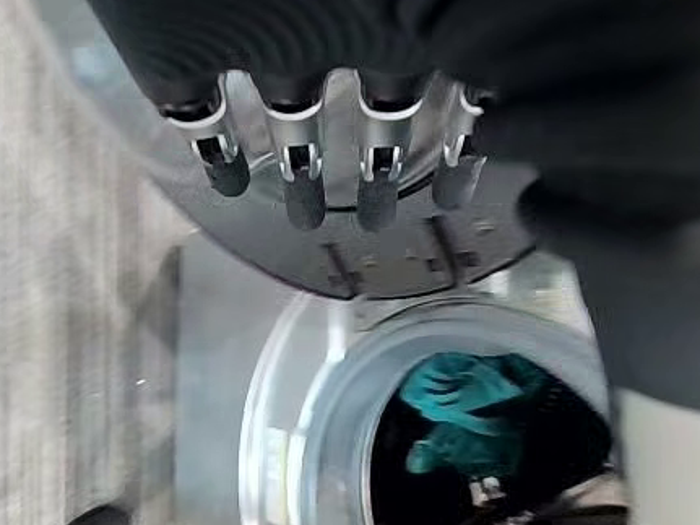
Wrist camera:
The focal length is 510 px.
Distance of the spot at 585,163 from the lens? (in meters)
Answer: 0.054 meters.
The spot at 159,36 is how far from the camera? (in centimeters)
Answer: 7.7 centimeters.
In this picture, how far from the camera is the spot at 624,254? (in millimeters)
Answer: 57 millimeters.
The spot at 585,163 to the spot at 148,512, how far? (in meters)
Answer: 0.685 meters.
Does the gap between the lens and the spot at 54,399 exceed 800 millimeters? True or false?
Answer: False.
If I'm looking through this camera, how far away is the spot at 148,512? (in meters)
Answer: 0.596 meters.
